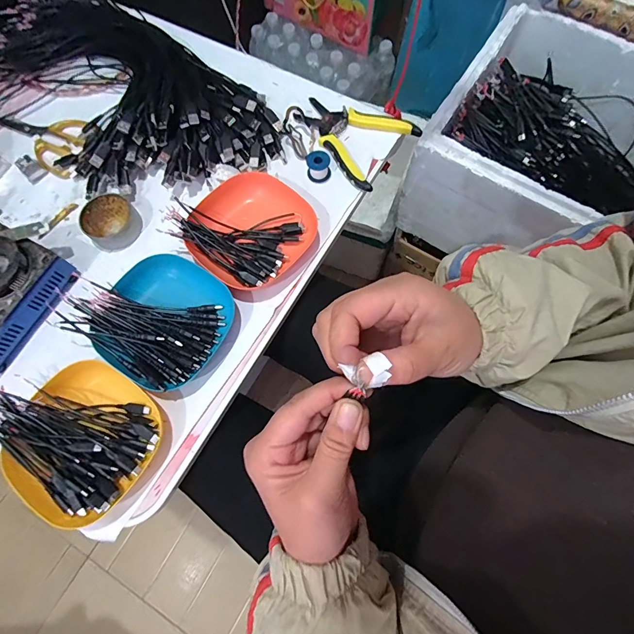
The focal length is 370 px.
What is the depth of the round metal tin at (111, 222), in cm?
46.2
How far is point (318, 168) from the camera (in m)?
0.464
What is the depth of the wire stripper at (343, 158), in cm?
50.0
